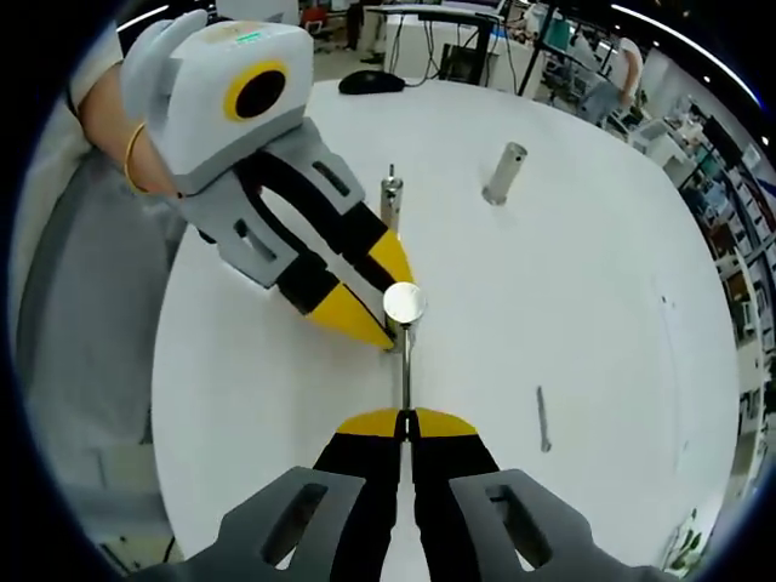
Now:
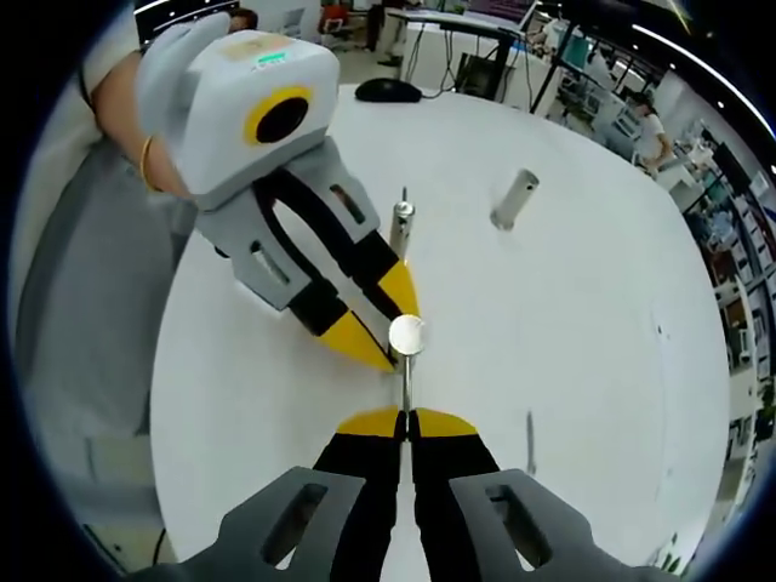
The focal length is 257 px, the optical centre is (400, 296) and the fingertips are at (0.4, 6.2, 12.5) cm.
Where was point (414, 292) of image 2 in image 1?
[407, 263]
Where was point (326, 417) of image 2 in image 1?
[330, 413]
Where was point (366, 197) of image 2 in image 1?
[351, 173]
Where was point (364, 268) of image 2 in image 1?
[353, 241]
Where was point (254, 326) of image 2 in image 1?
[249, 319]
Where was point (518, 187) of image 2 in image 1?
[507, 160]
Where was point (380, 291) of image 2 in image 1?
[371, 261]
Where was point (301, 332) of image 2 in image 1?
[296, 320]
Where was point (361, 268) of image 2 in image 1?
[350, 242]
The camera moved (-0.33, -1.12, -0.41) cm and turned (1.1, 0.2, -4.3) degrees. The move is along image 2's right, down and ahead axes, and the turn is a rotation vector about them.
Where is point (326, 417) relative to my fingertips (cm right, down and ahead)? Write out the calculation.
Same point in image 1: (330, 413)
Lens distortion: too large to triangulate
Depth ~ 15.5 cm
Right of the camera ~ -5.0 cm
Down from the camera ~ 8.2 cm
Offset = (right, down, depth) - fingertips = (-5.0, 8.2, 15.5) - (0.4, 6.2, 12.5) = (-5.4, 2.0, 3.0) cm
Is that point where the fingertips would close? no
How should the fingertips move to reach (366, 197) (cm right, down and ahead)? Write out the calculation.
Same point in image 1: (351, 173)
Lens distortion: too large to triangulate
Depth ~ 13.4 cm
Right of the camera ~ -1.8 cm
Down from the camera ~ -5.5 cm
Offset = (right, down, depth) - fingertips = (-1.8, -5.5, 13.4) - (0.4, 6.2, 12.5) = (-2.2, -11.7, 0.9) cm
Is that point where the fingertips would close? no
